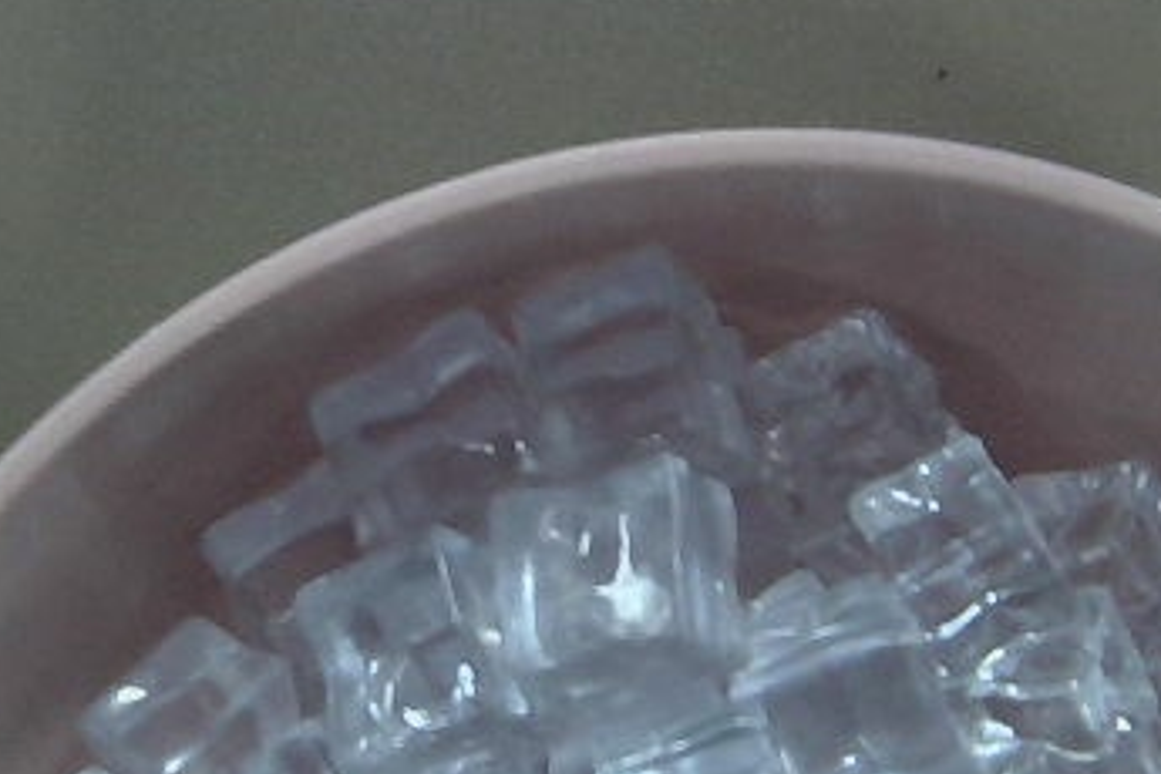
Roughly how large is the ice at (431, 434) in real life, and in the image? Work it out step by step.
True size ≈ 2.5 cm
Endpoints: (342, 477), (524, 390)
Apparent size = sqrt((524 - 342)^2 + (477 - 390)^2) = 202 px
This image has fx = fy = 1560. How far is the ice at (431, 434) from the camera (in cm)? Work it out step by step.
Depth = focal length * true size / apparent size = 1560 * 2.5 / 202 = 19.3 cm
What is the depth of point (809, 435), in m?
0.192
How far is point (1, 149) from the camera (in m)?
0.246
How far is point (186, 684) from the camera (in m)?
0.202
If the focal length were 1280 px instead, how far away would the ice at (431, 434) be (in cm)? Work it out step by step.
Depth = focal length * true size / apparent size = 1280 * 2.5 / 202 = 15.8 cm
